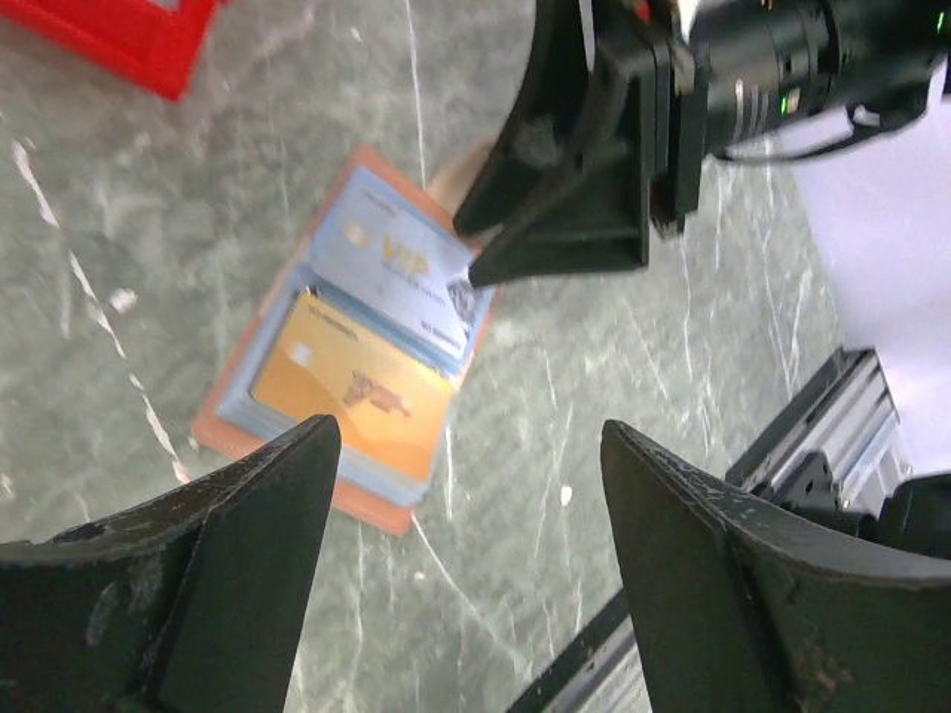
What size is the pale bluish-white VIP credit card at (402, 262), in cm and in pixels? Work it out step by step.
True size ≈ 9.5 cm
Opposite edges: (327, 213), (485, 317)
Size in pixels = sqrt((485 - 327)^2 + (317 - 213)^2) = 189 px
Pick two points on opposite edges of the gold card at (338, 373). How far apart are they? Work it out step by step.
True size ≈ 8.6 cm
Opposite edges: (274, 341), (443, 427)
Size in pixels = sqrt((443 - 274)^2 + (427 - 341)^2) = 190 px
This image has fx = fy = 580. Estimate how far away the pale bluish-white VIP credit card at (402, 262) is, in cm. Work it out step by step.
Depth = focal length * true size / size in pixels = 580 * 9.5 / 189 = 29.2 cm
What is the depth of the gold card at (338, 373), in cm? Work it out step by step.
Depth = focal length * true size / size in pixels = 580 * 8.6 / 190 = 26.3 cm
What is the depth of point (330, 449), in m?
0.145
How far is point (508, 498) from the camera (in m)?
0.315
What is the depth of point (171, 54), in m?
0.203
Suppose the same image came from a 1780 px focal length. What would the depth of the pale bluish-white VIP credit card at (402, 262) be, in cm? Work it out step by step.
Depth = focal length * true size / size in pixels = 1780 * 9.5 / 189 = 89.5 cm
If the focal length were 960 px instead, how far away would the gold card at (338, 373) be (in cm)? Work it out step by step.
Depth = focal length * true size / size in pixels = 960 * 8.6 / 190 = 43.5 cm
